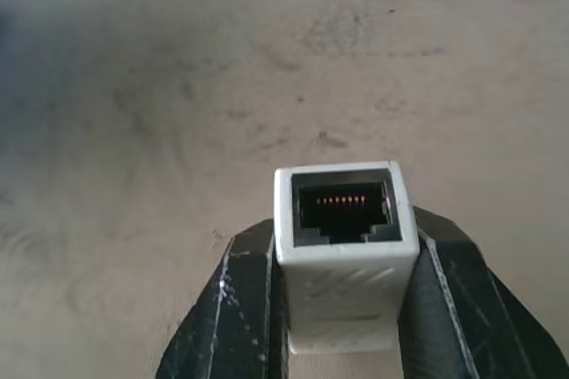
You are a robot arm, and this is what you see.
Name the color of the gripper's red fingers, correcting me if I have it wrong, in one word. Black
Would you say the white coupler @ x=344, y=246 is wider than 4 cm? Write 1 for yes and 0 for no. 0
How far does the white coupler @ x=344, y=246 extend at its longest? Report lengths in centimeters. 3.2 cm
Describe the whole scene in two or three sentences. Two dark gripper fingers hold a light-colored plastic piece with a socket in its end, and a row of small metal contacts is visible inside the opening. Behind it is a plain, dull beige-gray surface with some smudges and dark specks. The image is somewhat soft and dimly lit.
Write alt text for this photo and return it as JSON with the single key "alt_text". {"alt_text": "A robot gripper holding a small connector with an open socket above a smudged, plain surface."}
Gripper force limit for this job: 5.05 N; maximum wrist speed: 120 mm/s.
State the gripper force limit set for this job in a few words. 5.05 N
